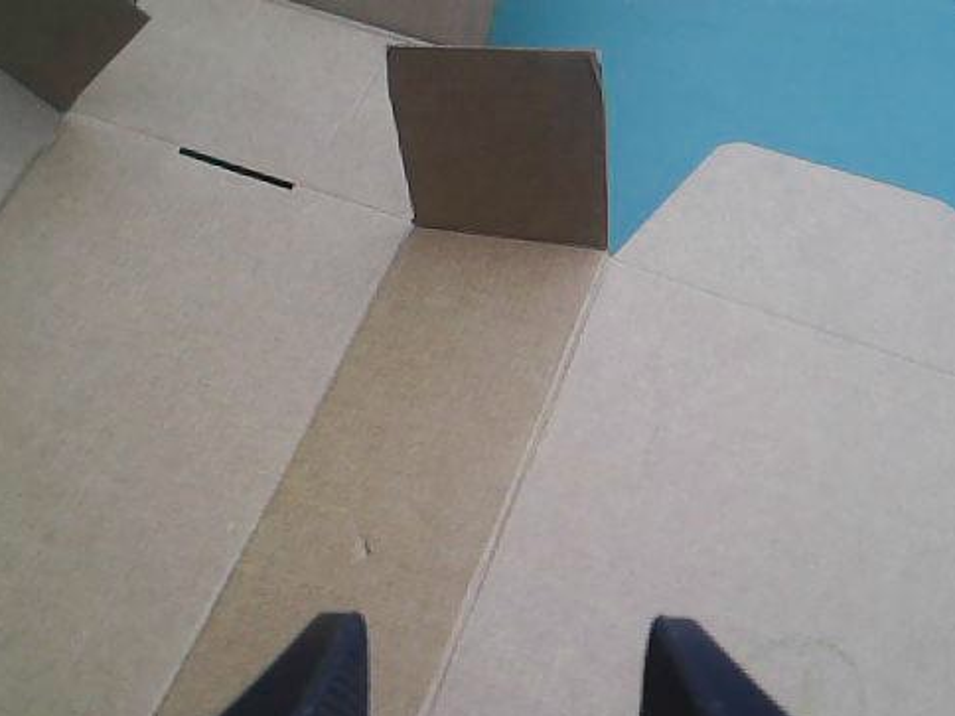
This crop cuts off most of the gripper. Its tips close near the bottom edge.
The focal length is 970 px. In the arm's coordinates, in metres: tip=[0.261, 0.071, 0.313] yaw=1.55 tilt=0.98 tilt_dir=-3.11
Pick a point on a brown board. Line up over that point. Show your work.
Brown board: at (502, 127)
Spot straight below the gripper: below the image
Offset right in the image ~ -0.011 m
Offset up in the image ~ 0.306 m
Image right, in the arm's axes = (cos(yaw), sin(yaw)) = (cos(1.55), sin(1.55)) = (0.021, 1.000)
Image up, in the arm's axes = (-sin(yaw), cos(yaw)) = (-1.000, 0.021)
Move = offset right * image right + offset up * image up = -0.011 * (0.021, 1.000) + 0.306 * (-1.000, 0.021) = (-0.306, -0.005) m
Target = tip + move = (0.261, 0.071) + (-0.306, -0.005) = (-0.045, 0.066) m
Length of the move = sqrt((-0.306)**2 + (-0.005)**2) = 0.306 m
Lined up before the move (within 0.02 m)? 0.306 >= 0.02, so no
